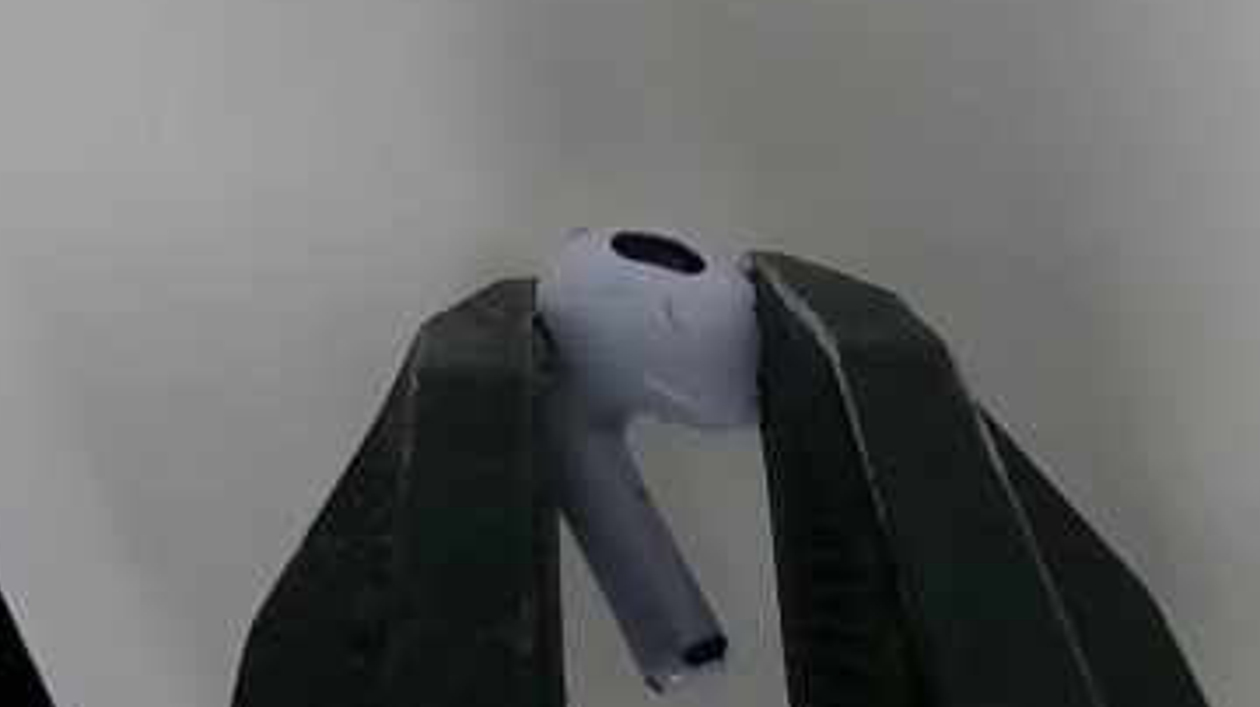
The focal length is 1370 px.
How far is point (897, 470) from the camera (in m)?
0.070
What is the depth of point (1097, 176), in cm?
11.3
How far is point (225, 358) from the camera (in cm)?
11.8
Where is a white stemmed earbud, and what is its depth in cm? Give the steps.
Position in the image: (652, 327)
Edge pixels: (645, 232), (645, 677)
Size in the image = 677 − 232 = 445 px
Physical size ≈ 3.1 cm
Depth = focal length × physical size ÷ size in the image = 1370 × 3.1 ÷ 445 = 9.5 cm
